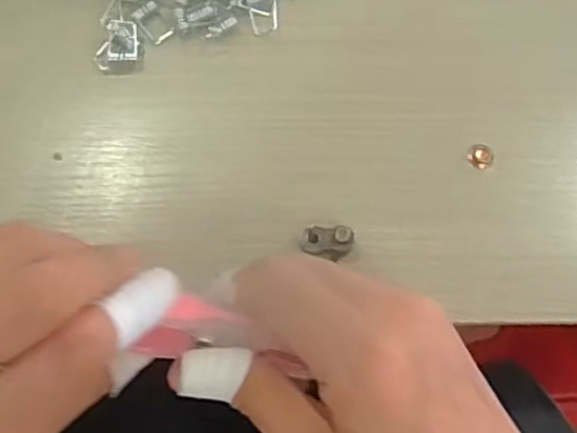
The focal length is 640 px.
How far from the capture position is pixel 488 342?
706 mm

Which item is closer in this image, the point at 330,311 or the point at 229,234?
the point at 330,311

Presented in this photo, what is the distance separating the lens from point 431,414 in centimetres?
20.3

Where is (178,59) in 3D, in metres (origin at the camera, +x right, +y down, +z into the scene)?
(-0.056, -0.080, 0.314)

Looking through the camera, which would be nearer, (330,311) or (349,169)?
(330,311)

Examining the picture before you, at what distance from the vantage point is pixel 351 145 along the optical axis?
30.7 cm

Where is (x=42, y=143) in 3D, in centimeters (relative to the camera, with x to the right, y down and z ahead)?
(-11.4, -3.5, 29.2)

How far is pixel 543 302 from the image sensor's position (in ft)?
0.95

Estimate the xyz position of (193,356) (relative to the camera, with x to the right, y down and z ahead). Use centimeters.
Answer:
(-3.1, 4.4, 22.2)

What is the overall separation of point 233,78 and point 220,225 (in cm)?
7.7

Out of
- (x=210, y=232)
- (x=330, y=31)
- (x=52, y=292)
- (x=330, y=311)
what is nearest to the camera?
(x=52, y=292)

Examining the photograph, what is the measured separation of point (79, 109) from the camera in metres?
0.30

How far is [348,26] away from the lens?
0.32 meters

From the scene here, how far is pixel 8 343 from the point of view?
0.582ft

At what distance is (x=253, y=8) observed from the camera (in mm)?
315

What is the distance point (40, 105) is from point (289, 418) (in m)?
0.18

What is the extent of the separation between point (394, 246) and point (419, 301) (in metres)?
0.08

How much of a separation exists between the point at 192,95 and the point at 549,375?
1.603 feet

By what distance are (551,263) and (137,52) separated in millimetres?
219

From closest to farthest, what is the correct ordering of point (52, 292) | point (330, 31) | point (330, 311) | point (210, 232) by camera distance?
1. point (52, 292)
2. point (330, 311)
3. point (210, 232)
4. point (330, 31)

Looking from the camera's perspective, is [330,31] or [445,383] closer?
[445,383]

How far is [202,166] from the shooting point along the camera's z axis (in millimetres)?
298

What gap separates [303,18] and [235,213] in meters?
0.11
